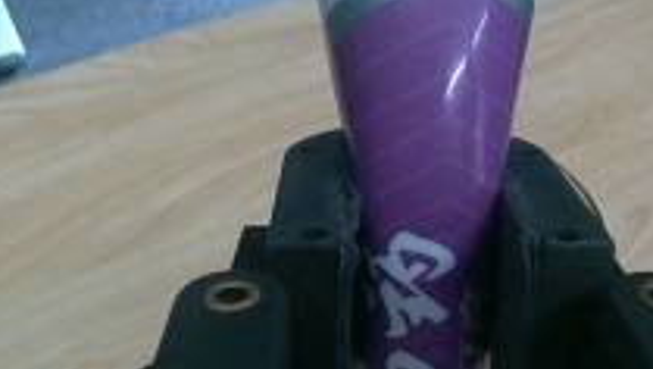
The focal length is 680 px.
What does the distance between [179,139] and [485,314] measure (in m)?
0.294

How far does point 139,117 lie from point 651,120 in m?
0.291

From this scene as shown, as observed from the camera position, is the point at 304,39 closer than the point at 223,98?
No

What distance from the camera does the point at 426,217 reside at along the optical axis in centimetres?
8.7

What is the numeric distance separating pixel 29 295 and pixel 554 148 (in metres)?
0.271

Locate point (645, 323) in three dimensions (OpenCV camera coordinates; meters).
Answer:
(0.032, 0.014, 0.067)

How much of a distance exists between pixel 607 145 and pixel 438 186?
320mm

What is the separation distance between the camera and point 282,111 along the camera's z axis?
1.254 feet

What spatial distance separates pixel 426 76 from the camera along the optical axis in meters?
0.083

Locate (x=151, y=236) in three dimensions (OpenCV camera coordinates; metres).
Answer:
(-0.082, 0.024, 0.321)

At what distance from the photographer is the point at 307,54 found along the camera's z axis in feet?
1.367

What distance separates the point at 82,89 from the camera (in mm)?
389

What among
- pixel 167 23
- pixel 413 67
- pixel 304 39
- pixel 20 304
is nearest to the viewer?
pixel 413 67

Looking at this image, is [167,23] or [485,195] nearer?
[485,195]

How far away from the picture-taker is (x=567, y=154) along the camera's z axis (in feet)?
1.198

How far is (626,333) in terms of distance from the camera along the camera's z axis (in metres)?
0.068

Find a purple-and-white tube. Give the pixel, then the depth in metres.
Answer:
(432,76), 0.083 metres

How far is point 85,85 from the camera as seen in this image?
391 millimetres
